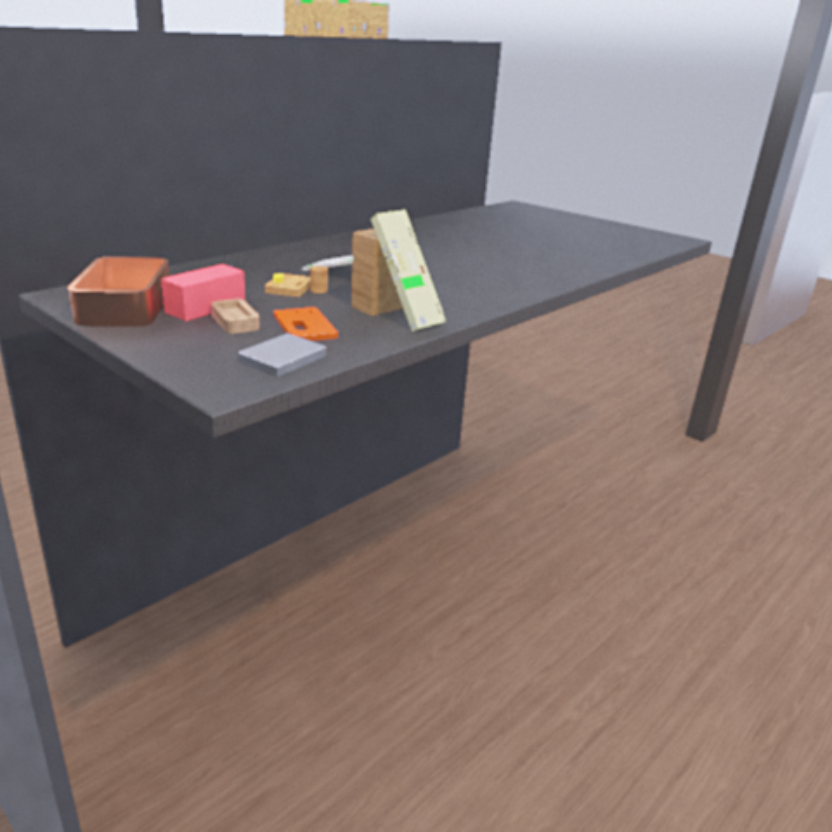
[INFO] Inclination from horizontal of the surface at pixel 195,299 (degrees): 90
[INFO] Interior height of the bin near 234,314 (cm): 1.2
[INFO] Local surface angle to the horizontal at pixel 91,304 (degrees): 90
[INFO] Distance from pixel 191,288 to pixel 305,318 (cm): 17.8
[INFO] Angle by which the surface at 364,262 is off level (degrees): 90
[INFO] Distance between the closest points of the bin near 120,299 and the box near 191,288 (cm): 0.9
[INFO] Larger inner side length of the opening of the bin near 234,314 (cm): 7.4
